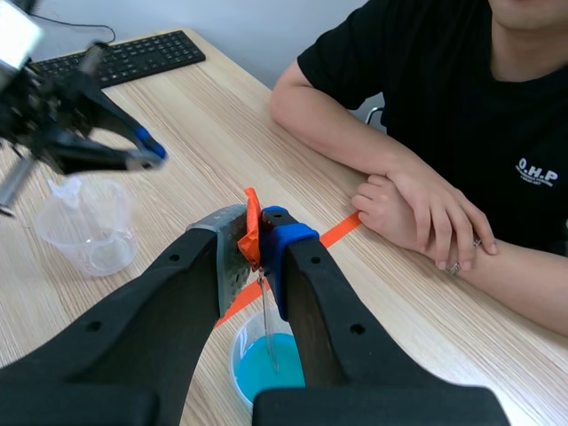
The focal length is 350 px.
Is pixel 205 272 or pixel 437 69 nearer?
pixel 205 272

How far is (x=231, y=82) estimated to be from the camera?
2.292 ft

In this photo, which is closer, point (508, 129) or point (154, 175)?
point (508, 129)

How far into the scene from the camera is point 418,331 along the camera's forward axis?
16.18 inches

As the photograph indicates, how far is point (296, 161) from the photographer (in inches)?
22.61

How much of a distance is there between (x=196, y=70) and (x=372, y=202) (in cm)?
47.5

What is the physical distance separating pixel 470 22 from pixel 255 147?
0.35 m

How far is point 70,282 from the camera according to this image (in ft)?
1.34

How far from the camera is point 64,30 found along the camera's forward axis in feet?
2.77

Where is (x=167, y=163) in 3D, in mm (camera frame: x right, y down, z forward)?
(-192, -75, 545)

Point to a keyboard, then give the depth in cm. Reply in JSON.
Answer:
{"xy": [133, 54], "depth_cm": 70.5}

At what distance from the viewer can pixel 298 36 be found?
2.729 ft

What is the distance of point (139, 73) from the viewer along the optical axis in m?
0.68

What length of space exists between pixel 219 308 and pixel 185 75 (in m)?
0.69

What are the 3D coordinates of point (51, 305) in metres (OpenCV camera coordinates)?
(-0.271, 0.107, 0.390)

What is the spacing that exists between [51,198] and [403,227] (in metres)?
0.42

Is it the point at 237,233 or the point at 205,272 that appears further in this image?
the point at 237,233

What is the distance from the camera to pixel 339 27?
1.740 feet
